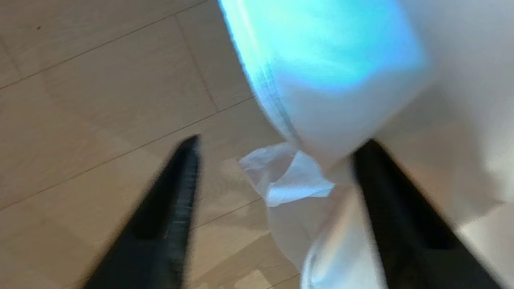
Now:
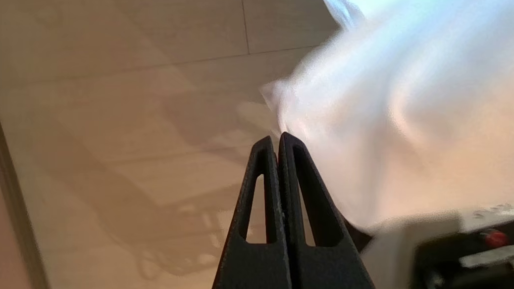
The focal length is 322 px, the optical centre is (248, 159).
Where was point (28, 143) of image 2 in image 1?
[7, 278]
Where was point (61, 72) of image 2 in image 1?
[23, 192]
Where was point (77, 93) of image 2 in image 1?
[46, 209]
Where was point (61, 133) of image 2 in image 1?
[41, 256]
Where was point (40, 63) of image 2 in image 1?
out of view
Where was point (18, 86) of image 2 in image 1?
out of view
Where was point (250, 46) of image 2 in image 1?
[216, 104]
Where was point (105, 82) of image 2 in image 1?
[74, 188]
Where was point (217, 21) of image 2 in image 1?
[174, 89]
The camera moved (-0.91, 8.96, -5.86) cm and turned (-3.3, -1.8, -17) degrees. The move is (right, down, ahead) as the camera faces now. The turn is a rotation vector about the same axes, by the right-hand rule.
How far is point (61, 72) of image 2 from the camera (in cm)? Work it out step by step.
Same point in image 1: (23, 192)
Lens distortion: small
Corrected for the turn = (23, 192) rotated by (3.3, 1.8, 17) degrees = (40, 109)
Parallax in y = 109 - 72 = 37 px
Pixels from centre = 109 - 159 = -50 px
Depth = (focal length * move down - pixels from centre * move ahead) / parallax = (322 * 8.96 - (-50) * (-5.86)) / 37 = (2885.12 - 293) / 37 = 2592.12 / 37 = 70.1 cm
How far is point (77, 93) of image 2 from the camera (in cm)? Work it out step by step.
Same point in image 1: (46, 209)
Lens distortion: small
Corrected for the turn = (46, 209) rotated by (3.3, 1.8, 17) degrees = (57, 131)
Parallax in y = 131 - 93 = 38 px
Pixels from centre = 131 - 159 = -28 px
Depth = (focal length * move down - pixels from centre * move ahead) / parallax = (322 * 8.96 - (-28) * (-5.86)) / 38 = (2885.12 - 164.08) / 38 = 2721.04 / 38 = 71.6 cm
